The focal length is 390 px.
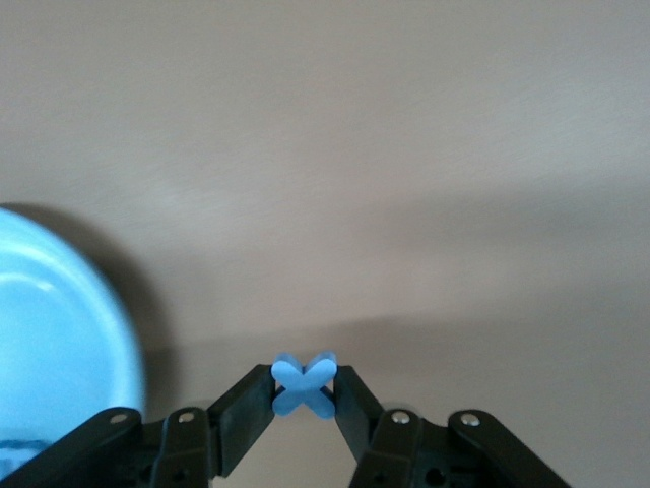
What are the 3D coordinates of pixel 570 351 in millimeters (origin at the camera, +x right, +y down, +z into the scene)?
(131, 56, 212)

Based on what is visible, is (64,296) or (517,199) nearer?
(517,199)

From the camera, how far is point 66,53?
21.7cm

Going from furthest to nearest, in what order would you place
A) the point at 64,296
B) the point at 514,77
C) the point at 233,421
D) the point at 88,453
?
the point at 64,296
the point at 514,77
the point at 233,421
the point at 88,453

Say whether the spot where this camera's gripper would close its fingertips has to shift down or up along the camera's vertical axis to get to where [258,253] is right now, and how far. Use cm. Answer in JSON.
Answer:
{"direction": "up", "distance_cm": 5.9}

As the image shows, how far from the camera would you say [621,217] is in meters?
0.202

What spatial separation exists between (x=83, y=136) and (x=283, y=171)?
117 millimetres

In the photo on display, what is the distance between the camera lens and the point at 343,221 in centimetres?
21.4

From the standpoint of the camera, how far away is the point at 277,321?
0.223 m

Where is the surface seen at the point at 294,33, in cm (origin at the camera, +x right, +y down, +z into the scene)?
(-1.8, -11.3, 20.6)

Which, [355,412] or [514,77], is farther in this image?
[514,77]

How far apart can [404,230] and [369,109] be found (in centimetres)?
6.7

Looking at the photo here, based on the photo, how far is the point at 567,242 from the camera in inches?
8.11

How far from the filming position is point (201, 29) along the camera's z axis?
0.690 feet

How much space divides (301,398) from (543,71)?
0.195 meters

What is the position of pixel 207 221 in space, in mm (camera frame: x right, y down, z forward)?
(-68, -15, 220)

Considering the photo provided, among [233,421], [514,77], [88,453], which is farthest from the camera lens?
[514,77]

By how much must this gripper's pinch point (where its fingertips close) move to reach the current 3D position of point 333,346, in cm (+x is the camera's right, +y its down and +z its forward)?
(1.3, -0.7, 5.7)

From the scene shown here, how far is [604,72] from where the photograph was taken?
19.6 cm

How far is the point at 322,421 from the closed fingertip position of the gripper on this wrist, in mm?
73

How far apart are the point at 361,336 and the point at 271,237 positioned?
7.4 centimetres

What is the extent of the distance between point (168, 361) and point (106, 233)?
0.271 feet

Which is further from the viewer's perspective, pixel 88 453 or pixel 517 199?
pixel 517 199

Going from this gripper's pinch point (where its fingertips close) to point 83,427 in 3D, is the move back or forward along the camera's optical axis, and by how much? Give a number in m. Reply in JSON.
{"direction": "back", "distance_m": 0.062}

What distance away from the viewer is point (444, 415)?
0.221 meters

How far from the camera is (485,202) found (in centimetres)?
20.7

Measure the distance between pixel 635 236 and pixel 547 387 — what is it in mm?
92
